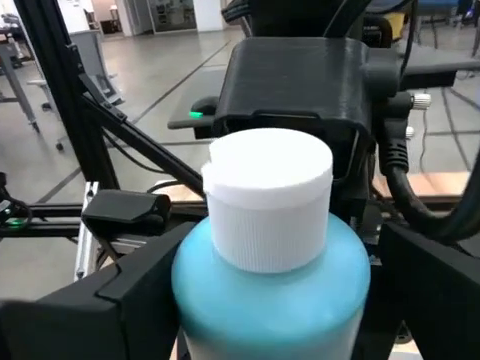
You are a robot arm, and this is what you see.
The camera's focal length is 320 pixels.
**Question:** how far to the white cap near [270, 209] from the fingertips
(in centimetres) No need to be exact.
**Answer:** 5 centimetres in a straight line.

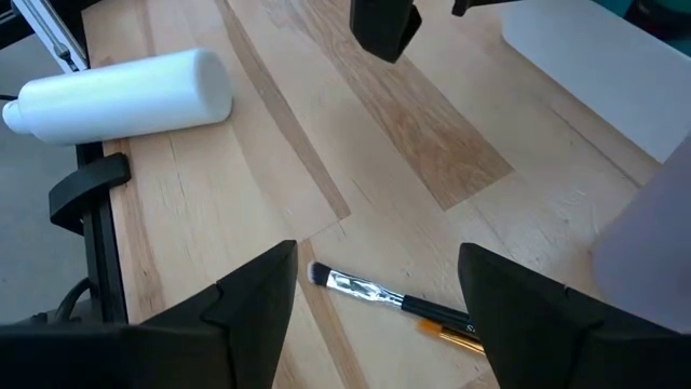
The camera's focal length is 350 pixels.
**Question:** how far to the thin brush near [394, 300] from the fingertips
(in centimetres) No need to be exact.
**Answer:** 7 centimetres in a straight line.

